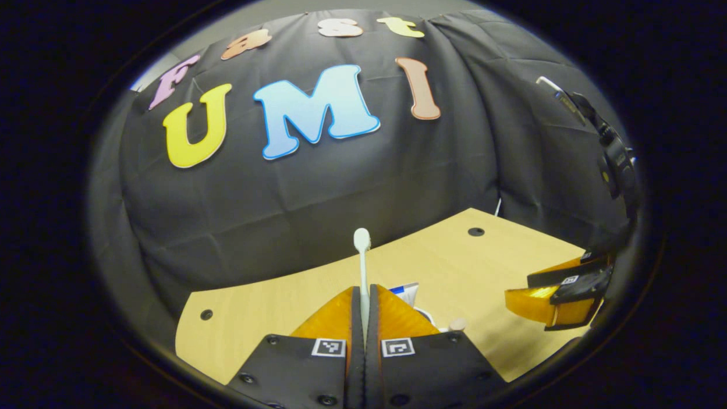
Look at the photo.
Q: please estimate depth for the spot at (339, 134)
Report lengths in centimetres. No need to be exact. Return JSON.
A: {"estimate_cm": 63}
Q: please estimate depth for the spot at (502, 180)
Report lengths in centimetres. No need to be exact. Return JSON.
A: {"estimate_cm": 81}
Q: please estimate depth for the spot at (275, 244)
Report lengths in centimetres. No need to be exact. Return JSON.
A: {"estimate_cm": 63}
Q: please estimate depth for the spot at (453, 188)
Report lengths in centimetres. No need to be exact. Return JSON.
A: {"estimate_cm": 81}
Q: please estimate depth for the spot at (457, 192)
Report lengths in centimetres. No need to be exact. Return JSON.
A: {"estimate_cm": 82}
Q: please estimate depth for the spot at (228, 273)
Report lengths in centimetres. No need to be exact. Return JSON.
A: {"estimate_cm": 58}
